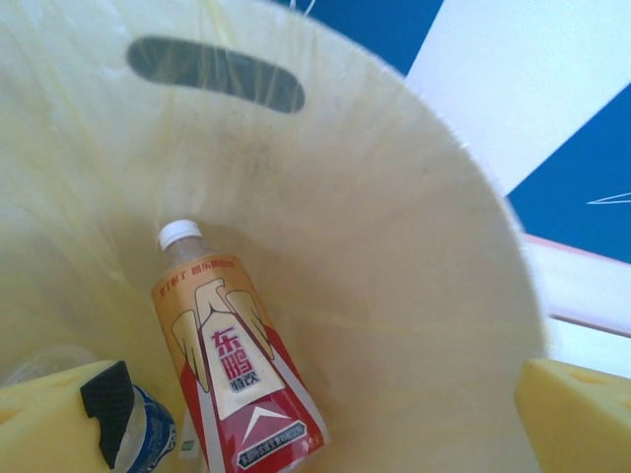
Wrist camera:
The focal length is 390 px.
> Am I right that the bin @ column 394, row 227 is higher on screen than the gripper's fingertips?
yes
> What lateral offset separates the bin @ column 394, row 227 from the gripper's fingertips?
3.6 centimeters right
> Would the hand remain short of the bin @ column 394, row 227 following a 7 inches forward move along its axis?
no
